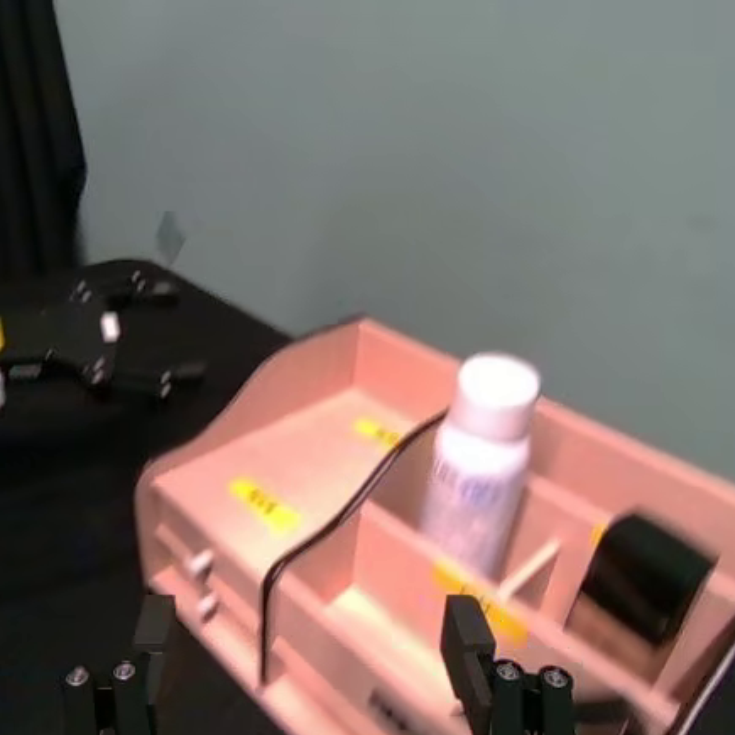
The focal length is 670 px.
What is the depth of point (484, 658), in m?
0.15
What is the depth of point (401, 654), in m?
0.34
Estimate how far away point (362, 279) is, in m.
0.64
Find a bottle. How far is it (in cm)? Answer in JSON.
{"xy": [480, 446], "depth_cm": 28.9}
